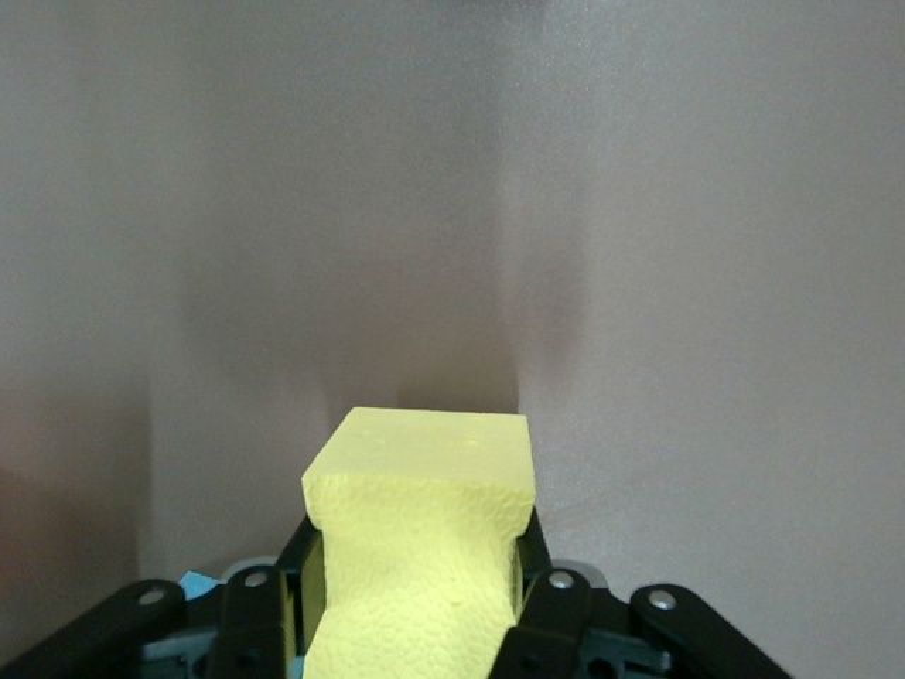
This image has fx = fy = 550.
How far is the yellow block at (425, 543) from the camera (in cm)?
13.6
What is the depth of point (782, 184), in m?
0.186
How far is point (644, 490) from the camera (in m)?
0.205
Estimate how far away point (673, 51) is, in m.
0.182
